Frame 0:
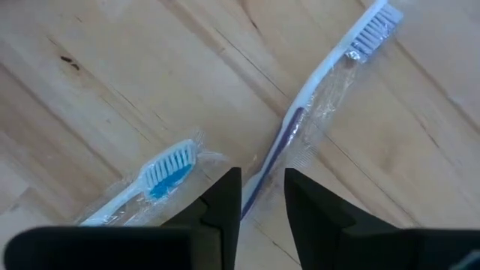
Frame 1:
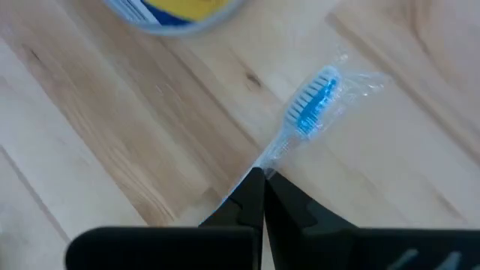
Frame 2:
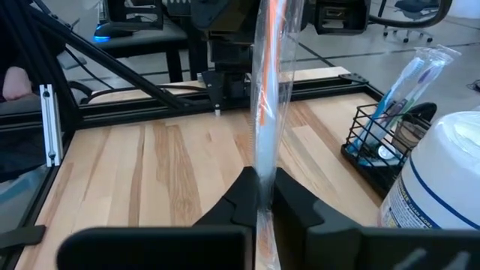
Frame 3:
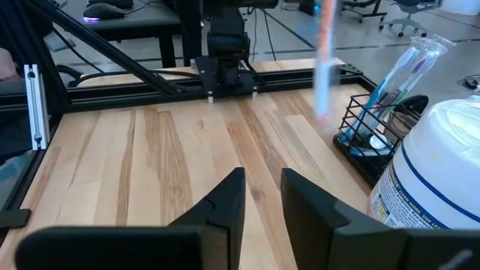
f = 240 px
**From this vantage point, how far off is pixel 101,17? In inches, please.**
I'd say 30.8 inches.

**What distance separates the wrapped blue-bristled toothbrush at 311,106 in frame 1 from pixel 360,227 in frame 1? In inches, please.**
The distance is about 2.7 inches.

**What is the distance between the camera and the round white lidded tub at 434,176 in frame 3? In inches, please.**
Somewhere near 6.3 inches.

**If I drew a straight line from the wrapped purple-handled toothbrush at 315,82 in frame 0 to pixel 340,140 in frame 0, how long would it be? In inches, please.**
About 1.2 inches apart.

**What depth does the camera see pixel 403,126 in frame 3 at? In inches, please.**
I'd estimate 15.3 inches.

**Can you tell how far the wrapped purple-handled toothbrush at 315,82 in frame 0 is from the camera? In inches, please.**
4.6 inches or so.

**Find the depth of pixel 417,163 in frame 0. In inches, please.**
Its depth is about 4.9 inches.

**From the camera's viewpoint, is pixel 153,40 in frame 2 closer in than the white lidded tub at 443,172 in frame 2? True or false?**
false

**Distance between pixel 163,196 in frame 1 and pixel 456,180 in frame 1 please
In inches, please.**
It's about 6.1 inches.

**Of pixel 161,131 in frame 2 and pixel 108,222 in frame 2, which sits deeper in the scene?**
That's pixel 161,131 in frame 2.

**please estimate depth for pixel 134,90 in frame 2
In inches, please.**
25.3 inches or so.

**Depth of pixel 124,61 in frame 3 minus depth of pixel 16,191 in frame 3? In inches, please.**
4.8 inches more distance.

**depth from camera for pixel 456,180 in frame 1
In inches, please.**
4.8 inches from the camera.

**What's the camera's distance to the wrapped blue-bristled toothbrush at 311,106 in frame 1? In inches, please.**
It's roughly 5.3 inches from the lens.

